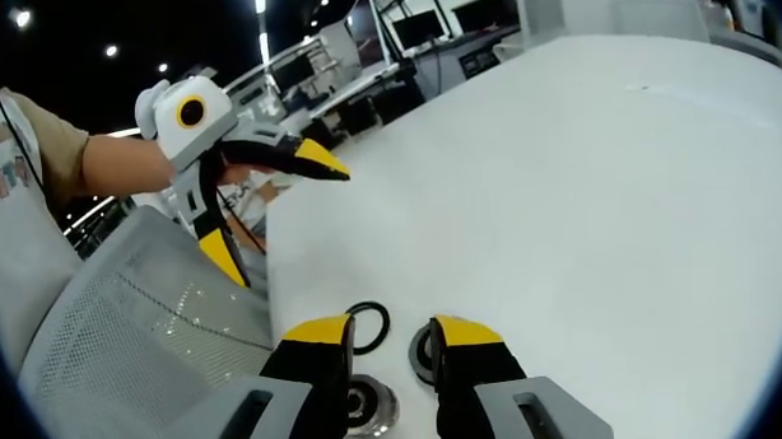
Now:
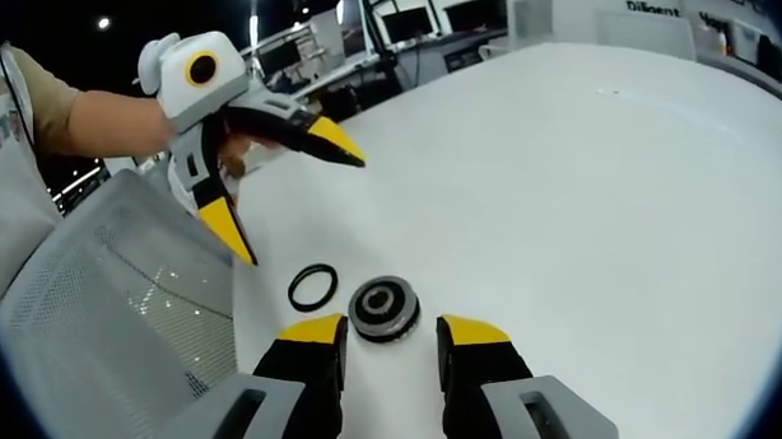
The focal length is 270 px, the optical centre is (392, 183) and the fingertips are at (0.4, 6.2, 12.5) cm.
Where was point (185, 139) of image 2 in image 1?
[184, 176]
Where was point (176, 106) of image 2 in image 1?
[173, 148]
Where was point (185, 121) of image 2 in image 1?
[183, 161]
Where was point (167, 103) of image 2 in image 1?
[165, 146]
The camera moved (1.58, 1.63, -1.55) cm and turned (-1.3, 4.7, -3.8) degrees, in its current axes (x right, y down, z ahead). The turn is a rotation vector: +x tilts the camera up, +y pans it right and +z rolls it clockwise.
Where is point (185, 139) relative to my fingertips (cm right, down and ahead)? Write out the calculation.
In image 1: (184, 176)
Lens distortion: too large to triangulate
Estimated depth ≈ 16.6 cm
Right of the camera ≈ -16.5 cm
Down from the camera ≈ -3.5 cm
From the fingertips = (right, down, depth) − fingertips = (-16.5, -3.5, 16.6) − (0.4, 6.2, 12.5) = (-16.9, -9.7, 4.1) cm
If I closed now, would that point be between the fingertips? no
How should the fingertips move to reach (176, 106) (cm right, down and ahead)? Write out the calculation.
In image 1: (173, 148)
Lens distortion: too large to triangulate
Estimated depth ≈ 14.8 cm
Right of the camera ≈ -16.2 cm
Down from the camera ≈ -5.8 cm
From the fingertips = (right, down, depth) − fingertips = (-16.2, -5.8, 14.8) − (0.4, 6.2, 12.5) = (-16.6, -12.0, 2.3) cm
If I closed now, would that point be between the fingertips? no
